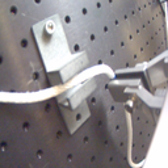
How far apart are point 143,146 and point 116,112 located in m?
0.108

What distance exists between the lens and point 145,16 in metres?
0.232

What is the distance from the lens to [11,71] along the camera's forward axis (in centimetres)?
10.4

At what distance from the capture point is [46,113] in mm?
124

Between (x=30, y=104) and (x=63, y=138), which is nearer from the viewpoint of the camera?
(x=30, y=104)

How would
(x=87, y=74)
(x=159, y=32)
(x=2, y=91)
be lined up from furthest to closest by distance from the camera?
(x=159, y=32) → (x=87, y=74) → (x=2, y=91)

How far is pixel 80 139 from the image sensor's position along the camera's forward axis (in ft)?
0.487

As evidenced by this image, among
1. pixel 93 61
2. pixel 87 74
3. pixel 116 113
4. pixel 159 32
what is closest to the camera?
pixel 87 74

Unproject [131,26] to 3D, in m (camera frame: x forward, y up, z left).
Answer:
(0.204, 0.070, -0.074)

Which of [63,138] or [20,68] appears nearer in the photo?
[20,68]

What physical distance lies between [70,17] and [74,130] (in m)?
0.088

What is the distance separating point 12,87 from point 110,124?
4.92 inches

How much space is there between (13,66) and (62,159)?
0.084m

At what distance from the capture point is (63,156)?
13.6 cm

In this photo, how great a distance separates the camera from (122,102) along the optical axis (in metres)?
0.192

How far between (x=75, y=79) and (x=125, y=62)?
101 millimetres

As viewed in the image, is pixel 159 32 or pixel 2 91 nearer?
pixel 2 91

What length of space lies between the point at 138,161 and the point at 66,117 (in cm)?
17.3

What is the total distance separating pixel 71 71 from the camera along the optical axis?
0.108 m

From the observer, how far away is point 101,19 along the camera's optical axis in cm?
16.4

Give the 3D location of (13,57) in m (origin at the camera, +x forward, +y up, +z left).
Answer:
(0.105, 0.018, 0.060)

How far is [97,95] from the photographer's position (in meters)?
0.162

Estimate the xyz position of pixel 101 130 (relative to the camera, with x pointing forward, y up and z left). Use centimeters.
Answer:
(16.7, -4.2, -2.0)
